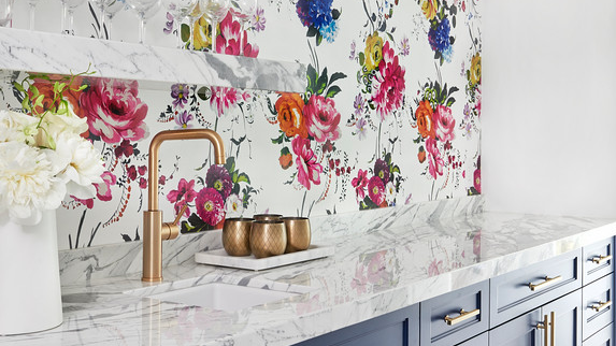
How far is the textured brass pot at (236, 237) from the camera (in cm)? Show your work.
Edges: (237, 217), (237, 257)
True size ≈ 10.5 cm
Size in pixels = 257 - 217 = 40 px
Focal length ≈ 820 px
Distance = focal length * true size / size in pixels = 820 * 10.5 / 40 = 215.2 cm
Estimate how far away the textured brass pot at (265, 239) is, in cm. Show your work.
Edges: (267, 214), (267, 258)
True size ≈ 11.6 cm
Size in pixels = 258 - 214 = 44 px
Distance = focal length * true size / size in pixels = 820 * 11.6 / 44 = 216.2 cm
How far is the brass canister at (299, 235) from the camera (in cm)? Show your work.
Edges: (297, 216), (297, 251)
True size ≈ 9.7 cm
Size in pixels = 251 - 216 = 35 px
Distance = focal length * true size / size in pixels = 820 * 9.7 / 35 = 227.3 cm
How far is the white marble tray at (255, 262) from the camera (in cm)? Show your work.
Edges: (194, 260), (332, 254)
True size ≈ 36.1 cm
Size in pixels = sqrt((332 - 194)^2 + (260 - 254)^2) = 138 px
Distance = focal length * true size / size in pixels = 820 * 36.1 / 138 = 214.5 cm
